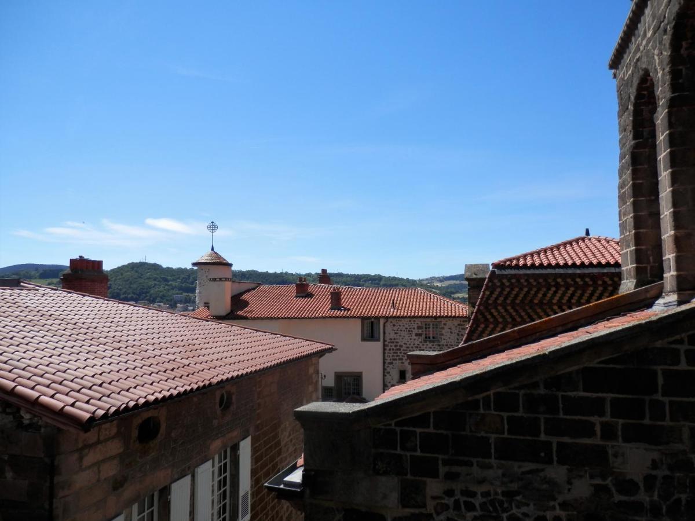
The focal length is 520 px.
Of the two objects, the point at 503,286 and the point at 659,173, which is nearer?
the point at 659,173

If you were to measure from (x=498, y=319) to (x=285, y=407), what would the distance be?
14.7ft

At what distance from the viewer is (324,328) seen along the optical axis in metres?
27.2

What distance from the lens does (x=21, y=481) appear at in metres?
4.79

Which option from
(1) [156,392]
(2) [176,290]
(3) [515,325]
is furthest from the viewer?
(2) [176,290]

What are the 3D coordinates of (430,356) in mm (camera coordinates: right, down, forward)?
(1067, 1230, 6695)

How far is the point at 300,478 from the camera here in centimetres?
476

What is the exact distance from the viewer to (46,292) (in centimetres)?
904

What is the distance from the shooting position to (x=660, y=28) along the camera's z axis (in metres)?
4.82

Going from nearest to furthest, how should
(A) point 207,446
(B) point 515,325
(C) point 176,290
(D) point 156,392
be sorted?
(D) point 156,392, (A) point 207,446, (B) point 515,325, (C) point 176,290

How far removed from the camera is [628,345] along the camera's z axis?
3.77 metres

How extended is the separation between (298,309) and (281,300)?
6.62ft

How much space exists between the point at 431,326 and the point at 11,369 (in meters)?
22.3

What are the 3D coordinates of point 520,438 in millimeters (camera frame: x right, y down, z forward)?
(1315, 1354, 3967)

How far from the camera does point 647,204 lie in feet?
18.2

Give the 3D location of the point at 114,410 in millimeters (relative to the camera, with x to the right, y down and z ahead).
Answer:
(-2189, 1406, 4898)

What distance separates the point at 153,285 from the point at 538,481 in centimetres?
7157

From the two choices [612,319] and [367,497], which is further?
[612,319]

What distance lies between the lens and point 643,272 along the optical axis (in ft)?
18.0

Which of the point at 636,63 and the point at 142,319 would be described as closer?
the point at 636,63

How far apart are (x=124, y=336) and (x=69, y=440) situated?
3.05m

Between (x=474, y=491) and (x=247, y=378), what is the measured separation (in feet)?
16.6

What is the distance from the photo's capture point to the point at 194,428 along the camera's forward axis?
23.1ft
